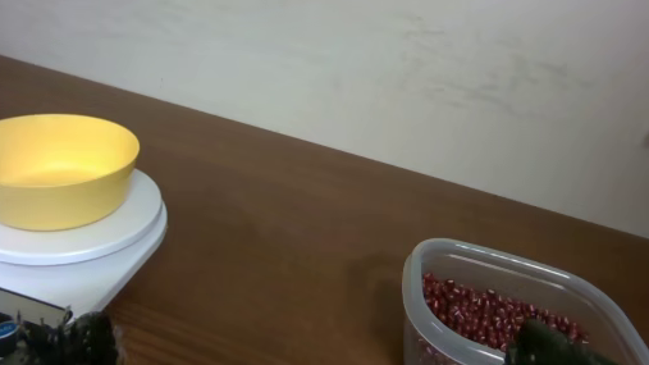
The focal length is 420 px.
Prompt: So how far away from us is the spot at pixel column 480, row 51 in this picture?
Response: Approximately 21.5in.

Prompt: What's the distance to the spot at pixel column 592, row 363 from the camera position?
Response: Approximately 2.8in.

Prompt: Between the spot at pixel column 259, row 214 and the spot at pixel column 561, row 342, what's the distance?
Response: Approximately 15.0in.

Prompt: How far is the spot at pixel column 383, row 67 from where the picture was taken?
Response: Approximately 22.7in.

Prompt: please estimate depth for the spot at pixel column 17, row 144
Response: Approximately 13.0in.

